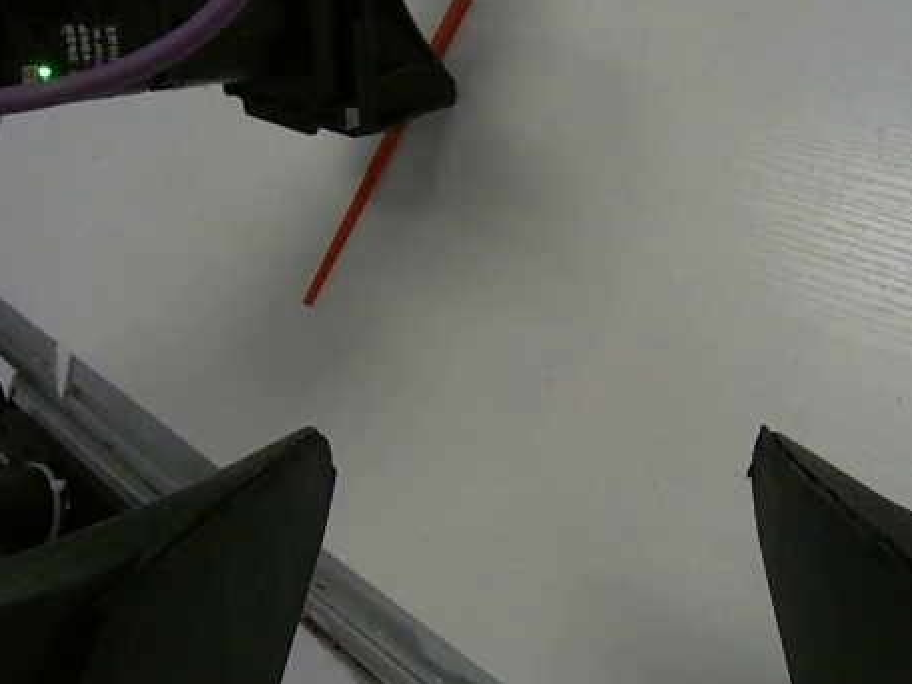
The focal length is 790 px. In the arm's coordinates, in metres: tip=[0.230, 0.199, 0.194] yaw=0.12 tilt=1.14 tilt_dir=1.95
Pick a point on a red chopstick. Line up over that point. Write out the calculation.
Red chopstick: pixel (460, 7)
Spot straight below the gripper: (782, 478)
Gap right in the picture ≈ -0.155 m
Gap up in the picture ≈ 0.245 m
Picture right, in the arm's axes = (cos(yaw), sin(yaw)) = (cos(0.12), sin(0.12)) = (0.993, 0.120)
Picture up, in the arm's axes = (-sin(yaw), cos(yaw)) = (-0.120, 0.993)
Move = gap right × picture right + gap up × picture up = -0.155 × (0.993, 0.120) + 0.245 × (-0.120, 0.993) = (-0.183, 0.225) m
New position = tip + move = (0.230, 0.199) + (-0.183, 0.225) = (0.047, 0.424) m
Distance to move = √((-0.183)² + 0.225²) = 0.290 m
Lined up to begin with (within 0.02 m)? 0.290 ≥ 0.02, so no
